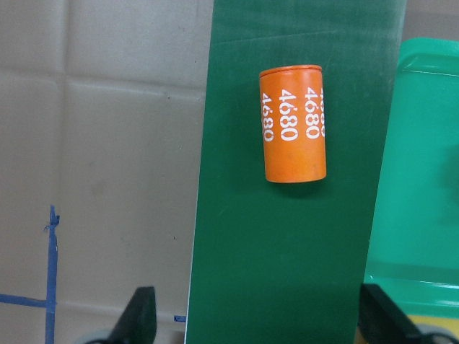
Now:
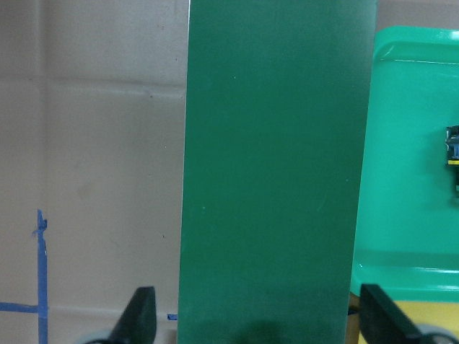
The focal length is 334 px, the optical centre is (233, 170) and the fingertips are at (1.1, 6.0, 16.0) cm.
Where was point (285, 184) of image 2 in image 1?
[301, 189]
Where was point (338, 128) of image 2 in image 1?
[358, 135]
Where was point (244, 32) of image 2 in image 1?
[266, 36]
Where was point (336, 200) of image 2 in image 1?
[352, 208]
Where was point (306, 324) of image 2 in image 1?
[313, 327]
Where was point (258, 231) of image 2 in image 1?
[271, 236]
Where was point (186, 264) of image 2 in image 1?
[198, 267]
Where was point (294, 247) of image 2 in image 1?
[306, 252]
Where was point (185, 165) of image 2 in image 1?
[201, 168]
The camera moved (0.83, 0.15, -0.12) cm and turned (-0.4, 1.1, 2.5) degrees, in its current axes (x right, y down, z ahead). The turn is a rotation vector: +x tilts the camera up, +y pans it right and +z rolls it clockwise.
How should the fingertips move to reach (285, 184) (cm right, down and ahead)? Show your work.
Same point in image 1: (301, 189)
Lens distortion: small
Corrected for the turn = (301, 189) rotated by (0.4, -1.1, -2.5) degrees = (295, 184)
Parallax in x = 295 − 285 = 10 px
Pixels from centre = 295 − 233 = 62 px
Depth = (focal length × move right − pixels from centre × move ahead) / parallax = (334 × 0.83 − 62 × (-0.12)) / 10 = (277.22 − (-7.44)) / 10 = 284.66 / 10 = 28.5 cm
Right of the camera = (x − centre x) × depth / focal length = (285 − 233) × 28.5 / 334 = 4.4 cm
Down from the camera = (y − centre y) × depth / focal length = (184 − 170) × 28.5 / 334 = 1.2 cm
From the fingertips = (right, down, depth) − fingertips = (4.4, 1.2, 28.5) − (1.1, 6.0, 16.0) = (3.3, -4.8, 12.5) cm
Between the fingers? no
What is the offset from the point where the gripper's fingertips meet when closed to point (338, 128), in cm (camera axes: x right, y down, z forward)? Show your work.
Same point in image 1: (358, 135)
Lens distortion: small
Corrected for the turn = (358, 135) rotated by (0.4, -1.1, -2.5) degrees = (349, 128)
Parallax in x = 349 − 338 = 11 px
Pixels from centre = 349 − 233 = 116 px
Depth = (focal length × move right − pixels from centre × move ahead) / parallax = (334 × 0.83 − 116 × (-0.12)) / 11 = (277.22 − (-13.92)) / 11 = 291.14 / 11 = 26.5 cm
Right of the camera = (x − centre x) × depth / focal length = (338 − 233) × 26.5 / 334 = 8.3 cm
Down from the camera = (y − centre y) × depth / focal length = (128 − 170) × 26.5 / 334 = -3.3 cm
From the fingertips = (right, down, depth) − fingertips = (8.3, -3.3, 26.5) − (1.1, 6.0, 16.0) = (7.2, -9.3, 10.5) cm
Between the fingers? no
